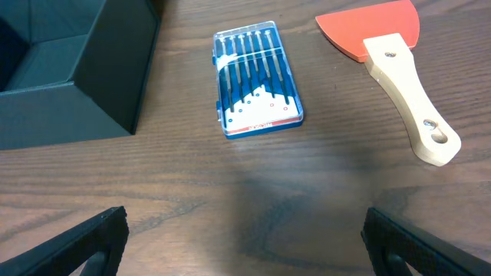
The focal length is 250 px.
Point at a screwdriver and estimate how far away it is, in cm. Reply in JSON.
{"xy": [268, 31], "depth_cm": 27.3}
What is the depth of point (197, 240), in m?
0.182
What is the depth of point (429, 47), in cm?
23.8
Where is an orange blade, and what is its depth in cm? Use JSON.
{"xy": [354, 25], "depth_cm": 25.1}
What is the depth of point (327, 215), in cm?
17.7
